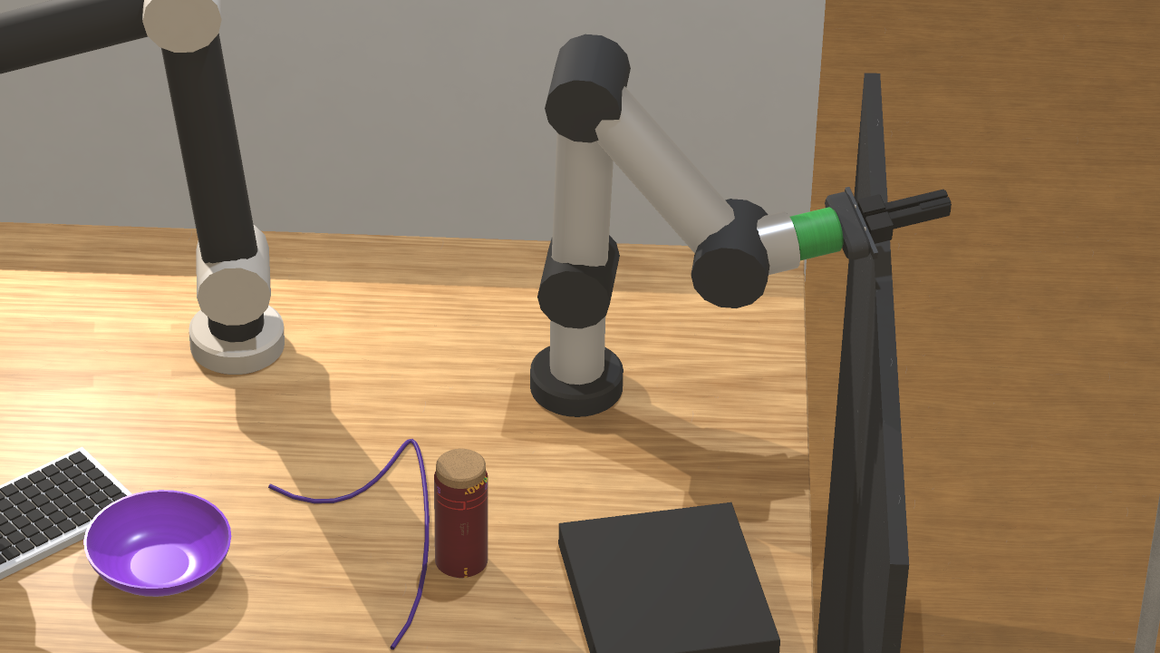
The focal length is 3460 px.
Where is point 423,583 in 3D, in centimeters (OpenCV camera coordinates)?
(-18.0, 29.6, 398.8)

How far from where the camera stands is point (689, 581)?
155.60 inches

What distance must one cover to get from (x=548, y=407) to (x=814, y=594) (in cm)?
93.9

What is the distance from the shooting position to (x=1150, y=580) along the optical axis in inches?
188.01

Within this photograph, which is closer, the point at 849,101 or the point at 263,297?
the point at 263,297

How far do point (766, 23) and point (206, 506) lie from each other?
969 millimetres

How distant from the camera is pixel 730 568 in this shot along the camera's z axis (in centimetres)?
397.1

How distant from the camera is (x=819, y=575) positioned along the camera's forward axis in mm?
5070

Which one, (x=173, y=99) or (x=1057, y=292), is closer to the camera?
(x=173, y=99)

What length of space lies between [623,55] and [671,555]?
58.0 cm

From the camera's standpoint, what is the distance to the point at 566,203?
4.059 m

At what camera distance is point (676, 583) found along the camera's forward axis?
394.9 cm

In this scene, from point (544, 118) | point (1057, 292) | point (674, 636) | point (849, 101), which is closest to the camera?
point (674, 636)

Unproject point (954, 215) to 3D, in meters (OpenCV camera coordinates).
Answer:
(0.625, -0.185, 5.765)

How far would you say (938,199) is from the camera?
157.99 inches

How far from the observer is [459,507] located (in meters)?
3.925

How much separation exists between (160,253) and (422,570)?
0.702m

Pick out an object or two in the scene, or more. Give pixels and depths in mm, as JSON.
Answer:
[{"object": "jar", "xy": [460, 513], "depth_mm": 3931}]
